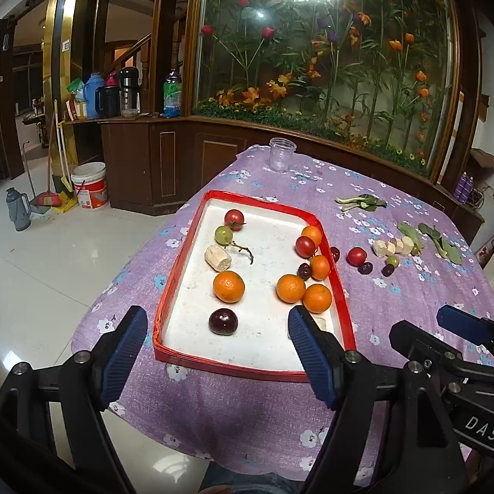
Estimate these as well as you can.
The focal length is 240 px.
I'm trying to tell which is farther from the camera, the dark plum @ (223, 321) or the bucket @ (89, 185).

the bucket

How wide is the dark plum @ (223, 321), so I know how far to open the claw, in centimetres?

~2.9 cm

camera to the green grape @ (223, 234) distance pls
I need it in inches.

~12.9 in

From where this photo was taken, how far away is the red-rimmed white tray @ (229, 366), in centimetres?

~17.8 cm

